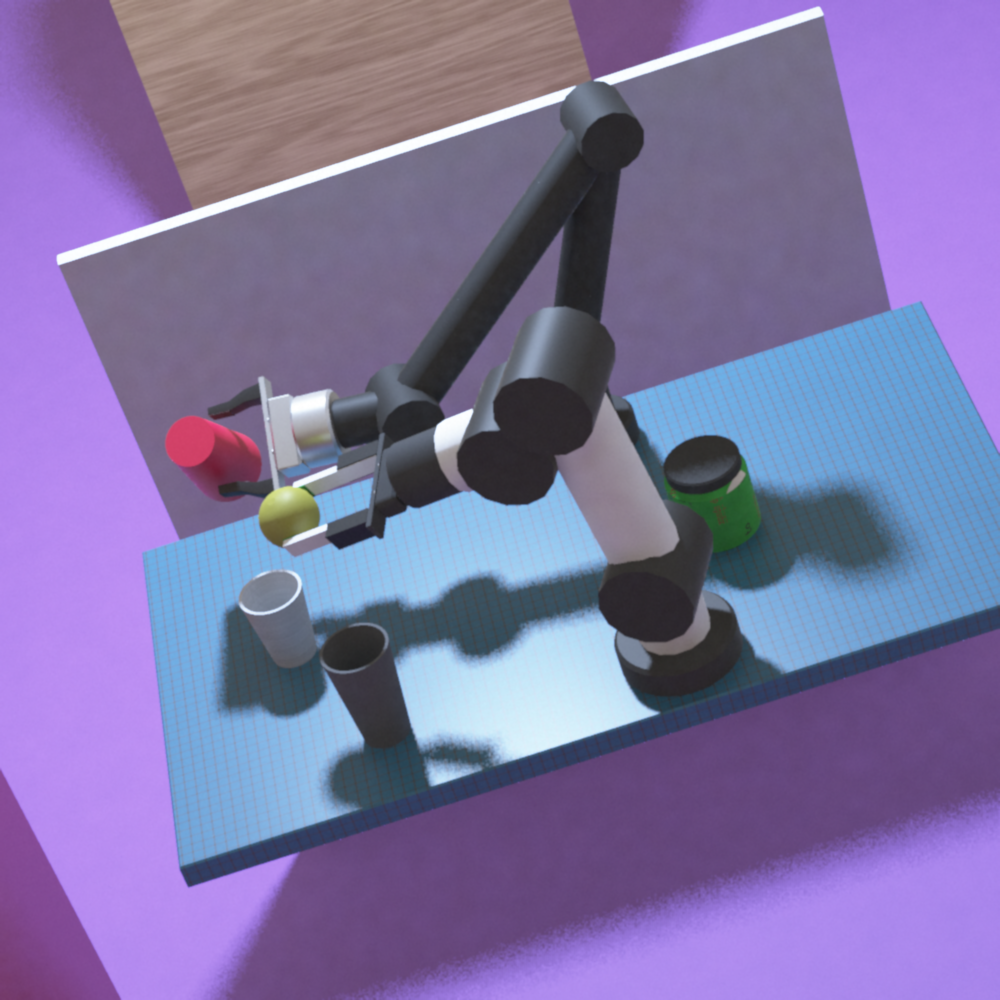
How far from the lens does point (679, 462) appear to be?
301.6 centimetres

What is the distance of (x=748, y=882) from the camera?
376.2 cm

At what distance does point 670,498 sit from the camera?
3020mm

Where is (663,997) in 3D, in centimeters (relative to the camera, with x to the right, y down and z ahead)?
(19.9, 60.4, 365.6)

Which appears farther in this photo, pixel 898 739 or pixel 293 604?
pixel 898 739

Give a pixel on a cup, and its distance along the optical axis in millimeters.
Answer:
(367, 682), 2885 millimeters

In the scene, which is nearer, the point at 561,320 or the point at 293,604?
the point at 561,320

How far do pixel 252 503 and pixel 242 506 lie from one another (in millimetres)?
13

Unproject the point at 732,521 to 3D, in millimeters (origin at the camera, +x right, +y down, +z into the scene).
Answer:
(233, 22, 3013)

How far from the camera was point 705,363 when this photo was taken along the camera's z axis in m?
3.665

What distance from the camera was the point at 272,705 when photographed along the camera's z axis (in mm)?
3045

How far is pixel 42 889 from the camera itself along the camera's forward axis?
347.6 cm

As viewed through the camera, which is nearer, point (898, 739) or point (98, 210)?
point (898, 739)

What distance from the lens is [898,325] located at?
3247 millimetres

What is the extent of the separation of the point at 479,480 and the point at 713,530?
0.328 metres

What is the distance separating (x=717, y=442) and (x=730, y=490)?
5.9 cm

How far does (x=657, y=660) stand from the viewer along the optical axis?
113.82 inches

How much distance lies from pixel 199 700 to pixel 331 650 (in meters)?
0.222
